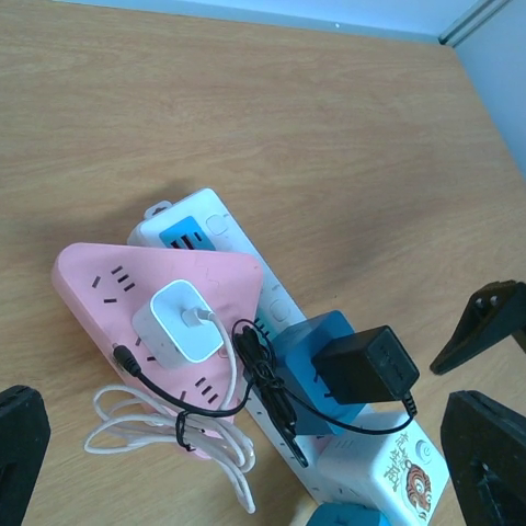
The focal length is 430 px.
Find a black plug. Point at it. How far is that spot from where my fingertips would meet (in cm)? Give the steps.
Where the fingertips would meet: at (244, 411), depth ≈ 9.5 cm
Black plug: at (366, 367), depth ≈ 23.0 cm
Ahead = object depth − fingertip depth = 23.0 − 9.5 = 13.5 cm
Right of the fingertips ≈ 6.6 cm
Down from the fingertips ≈ 2.4 cm
Distance = √(ahead² + right² + down²) = √(13.5² + 6.6² + 2.4²) = 15.2 cm
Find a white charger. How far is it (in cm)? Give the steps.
Location: (173, 326)
Edge pixels: (155, 294), (202, 361)
Size in pixels = √((202 − 155)² + (361 − 294)²) = 82 px
True size ≈ 4.2 cm
Distance from the camera = focal length × true size / size in pixels = 430 × 4.2 / 82 = 22.0 cm
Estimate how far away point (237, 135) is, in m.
0.42
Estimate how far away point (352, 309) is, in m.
0.42
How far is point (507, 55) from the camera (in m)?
0.72
